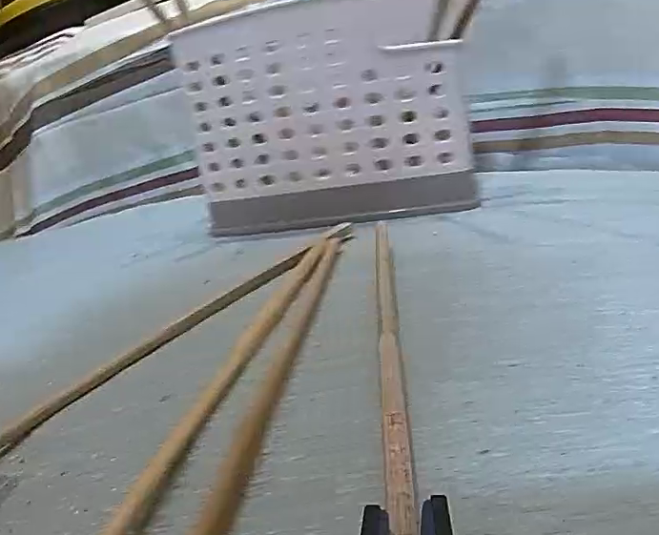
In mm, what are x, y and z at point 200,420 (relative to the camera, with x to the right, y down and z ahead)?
(-41, 47, 177)

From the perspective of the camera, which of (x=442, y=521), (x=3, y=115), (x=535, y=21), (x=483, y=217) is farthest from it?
(x=3, y=115)

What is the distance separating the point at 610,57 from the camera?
44.6 centimetres

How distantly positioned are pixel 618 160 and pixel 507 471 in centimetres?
42.9

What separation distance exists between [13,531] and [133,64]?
1.888ft

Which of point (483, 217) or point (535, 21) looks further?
point (535, 21)

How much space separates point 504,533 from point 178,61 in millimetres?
343

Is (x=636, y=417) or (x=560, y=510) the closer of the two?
(x=560, y=510)

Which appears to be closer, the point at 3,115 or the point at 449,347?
the point at 449,347

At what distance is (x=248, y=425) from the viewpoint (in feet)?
0.554

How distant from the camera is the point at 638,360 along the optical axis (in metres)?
0.163

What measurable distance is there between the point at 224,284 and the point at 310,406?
0.440 ft

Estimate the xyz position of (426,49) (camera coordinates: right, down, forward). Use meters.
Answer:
(0.052, -0.129, 0.320)

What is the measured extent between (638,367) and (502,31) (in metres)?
0.399

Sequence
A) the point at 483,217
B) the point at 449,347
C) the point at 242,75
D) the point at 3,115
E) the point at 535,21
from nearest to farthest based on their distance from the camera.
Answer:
the point at 449,347 → the point at 483,217 → the point at 242,75 → the point at 535,21 → the point at 3,115

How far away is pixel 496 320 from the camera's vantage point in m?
0.206

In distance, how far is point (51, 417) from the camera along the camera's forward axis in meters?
0.206

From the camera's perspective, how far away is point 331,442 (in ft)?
0.518

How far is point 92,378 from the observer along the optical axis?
0.725 ft

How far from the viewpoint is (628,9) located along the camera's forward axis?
424 mm

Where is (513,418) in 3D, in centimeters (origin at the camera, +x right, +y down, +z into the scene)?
(5.1, 4.1, 15.1)

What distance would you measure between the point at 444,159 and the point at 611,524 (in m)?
0.269

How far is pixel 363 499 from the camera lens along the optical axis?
13.4cm
